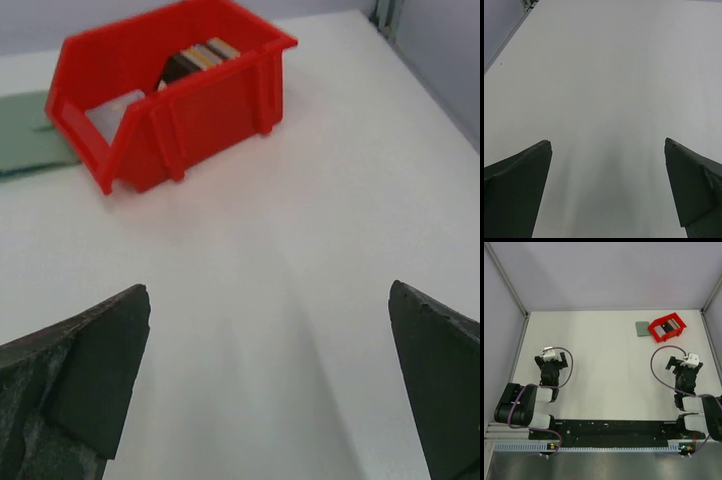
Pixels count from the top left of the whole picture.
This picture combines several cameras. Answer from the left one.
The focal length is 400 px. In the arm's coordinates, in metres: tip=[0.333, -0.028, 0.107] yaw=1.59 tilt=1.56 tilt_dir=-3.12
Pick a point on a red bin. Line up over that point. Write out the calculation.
Red bin: at (210, 98)
Where the gripper would land: (277, 383)
Offset right in the picture ~ -0.049 m
Offset up in the picture ~ 0.190 m
Picture right, in the arm's axes = (cos(yaw), sin(yaw)) = (cos(1.59), sin(1.59)) = (-0.019, 1.000)
Picture up, in the arm's axes = (-sin(yaw), cos(yaw)) = (-1.000, -0.019)
Move = offset right * picture right + offset up * picture up = -0.049 * (-0.019, 1.000) + 0.190 * (-1.000, -0.019) = (-0.189, -0.053) m
New position = tip + move = (0.333, -0.028) + (-0.189, -0.053) = (0.144, -0.081) m
Length of the move = sqrt((-0.189)**2 + (-0.053)**2) = 0.196 m
Lined up already (within 0.02 m)? 0.196 >= 0.02, so no
